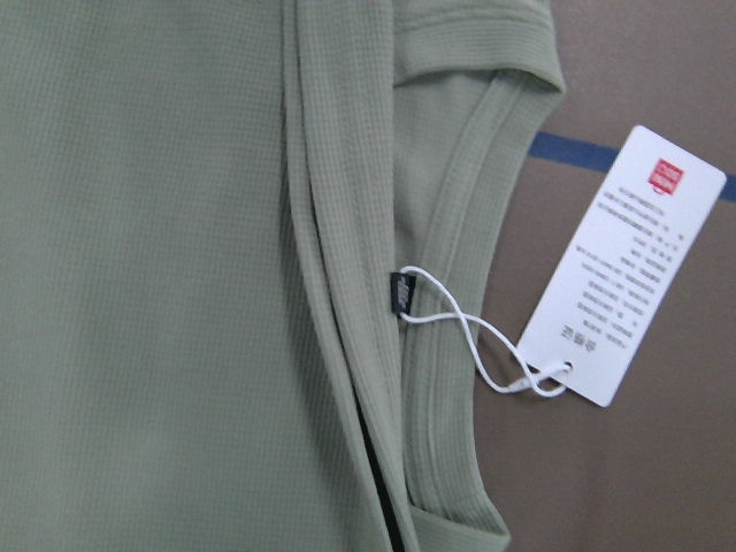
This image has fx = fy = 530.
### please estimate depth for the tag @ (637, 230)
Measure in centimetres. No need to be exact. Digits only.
20

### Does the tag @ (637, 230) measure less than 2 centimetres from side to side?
no

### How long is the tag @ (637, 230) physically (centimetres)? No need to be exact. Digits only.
10

